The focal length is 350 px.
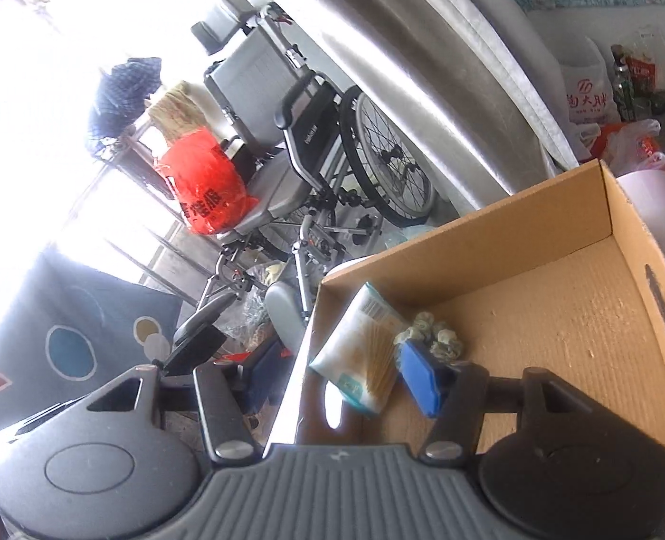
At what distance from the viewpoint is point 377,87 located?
62.4 centimetres

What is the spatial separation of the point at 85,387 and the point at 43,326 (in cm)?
28.2

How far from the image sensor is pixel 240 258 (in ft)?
4.255

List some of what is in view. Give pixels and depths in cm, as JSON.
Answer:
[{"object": "box", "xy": [548, 325], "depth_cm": 34.1}, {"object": "packet", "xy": [363, 348], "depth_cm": 39.6}, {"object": "scrunchie", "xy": [444, 341], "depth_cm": 39.5}]

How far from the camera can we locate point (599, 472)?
4.1 cm

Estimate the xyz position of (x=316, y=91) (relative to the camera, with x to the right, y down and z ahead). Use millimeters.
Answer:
(-54, -558, 1019)

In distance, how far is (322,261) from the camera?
882 millimetres

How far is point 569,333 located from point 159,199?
1611 millimetres

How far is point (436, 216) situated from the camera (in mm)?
1252

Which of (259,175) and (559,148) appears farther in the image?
(259,175)

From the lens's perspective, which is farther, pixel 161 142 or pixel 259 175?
pixel 161 142

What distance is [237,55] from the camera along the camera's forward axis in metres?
1.113

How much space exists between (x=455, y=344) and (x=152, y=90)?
122.2cm

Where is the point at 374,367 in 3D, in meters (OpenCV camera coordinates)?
(0.047, 0.111, 0.393)

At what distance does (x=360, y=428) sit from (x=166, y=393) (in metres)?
0.358

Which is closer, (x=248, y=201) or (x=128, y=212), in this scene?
(x=248, y=201)

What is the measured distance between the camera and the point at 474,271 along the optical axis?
1.307ft

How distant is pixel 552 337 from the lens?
0.331 meters
